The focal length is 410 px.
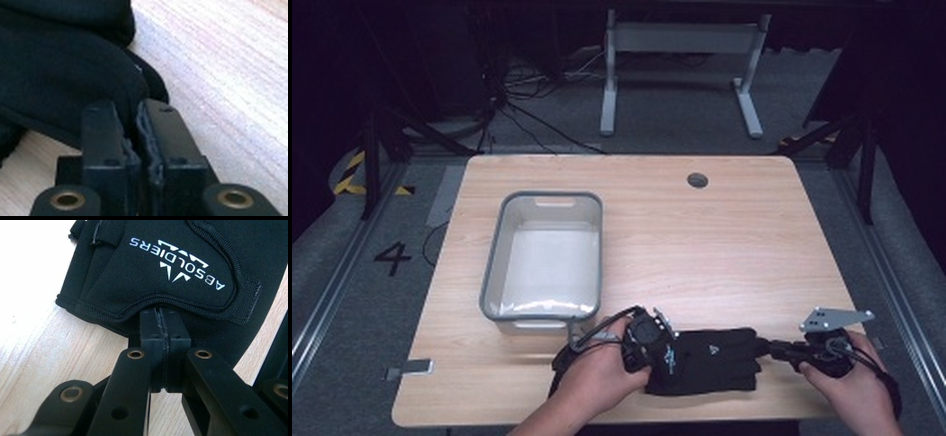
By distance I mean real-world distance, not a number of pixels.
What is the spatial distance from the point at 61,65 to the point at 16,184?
0.141 feet

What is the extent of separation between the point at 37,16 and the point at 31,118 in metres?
0.033

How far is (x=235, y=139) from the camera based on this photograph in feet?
0.439

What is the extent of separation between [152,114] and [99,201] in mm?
32

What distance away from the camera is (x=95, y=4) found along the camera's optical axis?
117 millimetres

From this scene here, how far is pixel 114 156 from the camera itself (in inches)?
3.10

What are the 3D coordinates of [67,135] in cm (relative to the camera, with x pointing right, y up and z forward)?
(-2.0, -0.7, 10.4)

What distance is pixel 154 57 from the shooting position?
14.3 cm

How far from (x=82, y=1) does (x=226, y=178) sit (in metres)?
0.069

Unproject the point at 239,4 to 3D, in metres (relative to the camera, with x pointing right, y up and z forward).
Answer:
(0.033, 0.037, 0.151)

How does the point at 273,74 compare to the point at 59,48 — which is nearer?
the point at 59,48

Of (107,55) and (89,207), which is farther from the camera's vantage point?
(107,55)

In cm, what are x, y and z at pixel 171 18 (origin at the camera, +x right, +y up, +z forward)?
(0.9, 3.2, 14.9)

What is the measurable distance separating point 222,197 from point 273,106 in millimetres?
73

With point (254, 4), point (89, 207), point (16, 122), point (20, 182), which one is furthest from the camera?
point (254, 4)

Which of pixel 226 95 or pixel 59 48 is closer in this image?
pixel 59 48

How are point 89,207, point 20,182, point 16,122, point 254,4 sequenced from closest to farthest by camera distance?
point 89,207
point 16,122
point 20,182
point 254,4

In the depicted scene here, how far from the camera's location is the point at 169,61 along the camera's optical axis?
143mm

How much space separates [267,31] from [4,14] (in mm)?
89

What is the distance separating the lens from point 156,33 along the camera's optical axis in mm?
147

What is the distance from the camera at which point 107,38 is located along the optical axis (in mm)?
125

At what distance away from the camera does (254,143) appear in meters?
0.134

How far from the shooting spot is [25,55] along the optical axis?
0.112 metres
